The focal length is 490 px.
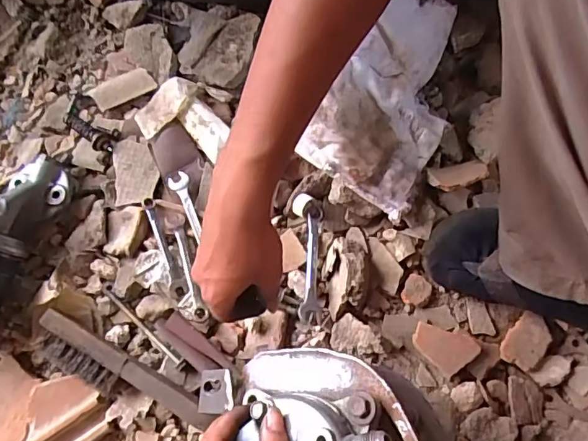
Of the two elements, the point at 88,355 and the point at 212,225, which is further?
the point at 88,355

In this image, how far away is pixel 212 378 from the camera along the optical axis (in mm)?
454

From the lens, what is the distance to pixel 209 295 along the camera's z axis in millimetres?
401

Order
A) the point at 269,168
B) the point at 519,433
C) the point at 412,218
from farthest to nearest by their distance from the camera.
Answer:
the point at 412,218
the point at 519,433
the point at 269,168

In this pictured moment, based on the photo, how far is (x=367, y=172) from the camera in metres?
0.57

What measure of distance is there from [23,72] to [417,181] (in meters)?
0.56

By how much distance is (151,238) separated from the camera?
0.59 m

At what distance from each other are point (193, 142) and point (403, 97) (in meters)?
0.27

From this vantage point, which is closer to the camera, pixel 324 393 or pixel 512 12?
pixel 512 12

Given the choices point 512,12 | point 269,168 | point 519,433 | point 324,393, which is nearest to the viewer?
point 512,12

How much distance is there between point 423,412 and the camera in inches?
16.75

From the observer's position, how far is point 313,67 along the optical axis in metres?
0.33

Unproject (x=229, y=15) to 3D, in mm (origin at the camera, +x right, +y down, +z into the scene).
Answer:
(-88, -285, 683)

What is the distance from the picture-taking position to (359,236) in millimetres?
605

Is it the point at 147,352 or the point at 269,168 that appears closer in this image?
the point at 269,168

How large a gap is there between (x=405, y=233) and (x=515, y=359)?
0.19 meters

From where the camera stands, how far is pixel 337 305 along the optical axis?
0.56m

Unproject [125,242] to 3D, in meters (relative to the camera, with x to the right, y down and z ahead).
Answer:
(-0.197, 0.026, 0.583)

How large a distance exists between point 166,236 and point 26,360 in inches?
8.25

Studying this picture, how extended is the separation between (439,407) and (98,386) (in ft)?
1.21

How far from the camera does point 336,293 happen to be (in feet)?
1.85

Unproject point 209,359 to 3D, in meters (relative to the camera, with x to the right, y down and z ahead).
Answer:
(-0.091, 0.151, 0.535)

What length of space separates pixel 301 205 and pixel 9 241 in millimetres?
324
